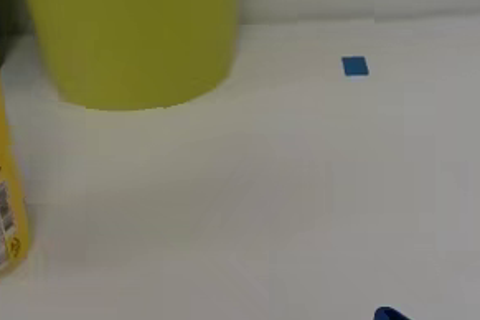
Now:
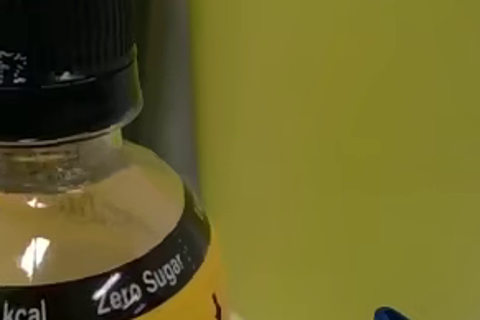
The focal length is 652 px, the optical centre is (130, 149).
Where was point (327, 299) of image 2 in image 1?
[113, 72]
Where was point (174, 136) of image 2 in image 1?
[26, 9]
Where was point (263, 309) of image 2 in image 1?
[82, 91]
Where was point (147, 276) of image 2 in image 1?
out of view
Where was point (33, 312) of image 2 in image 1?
out of view
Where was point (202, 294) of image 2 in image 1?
out of view
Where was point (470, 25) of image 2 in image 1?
out of view
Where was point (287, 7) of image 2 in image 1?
out of view
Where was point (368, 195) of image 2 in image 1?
out of view
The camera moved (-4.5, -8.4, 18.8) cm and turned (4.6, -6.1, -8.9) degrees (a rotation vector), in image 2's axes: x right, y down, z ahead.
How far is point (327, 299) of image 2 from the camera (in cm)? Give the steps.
Match in image 1: (113, 72)
Lens distortion: small
With the camera's turn undone = (113, 72) rotated by (-4.6, 6.1, 8.9) degrees = (190, 128)
Shift in y = 128 - 299 = -171 px
Pixels from centre = 128 - 149 = -21 px
Depth = (focal length * move down - pixels from centre * move ahead) / shift = (652 * (-8.4) - (-21) * 18.8) / (-171) = (-5476.8 - (-394.8)) / (-171) = -5082 / (-171) = 29.7 cm
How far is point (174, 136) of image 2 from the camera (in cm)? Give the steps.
Match in image 1: (26, 9)
Lens distortion: small
With the camera's turn undone = (26, 9) rotated by (-4.6, 6.1, 8.9) degrees = (115, 55)
Shift in y = 55 - 136 = -81 px
Pixels from centre = 55 - 149 = -94 px
Depth = (focal length * move down - pixels from centre * move ahead) / shift = (652 * (-8.4) - (-94) * 18.8) / (-81) = (-5476.8 - (-1767.2)) / (-81) = -3709.6 / (-81) = 45.8 cm
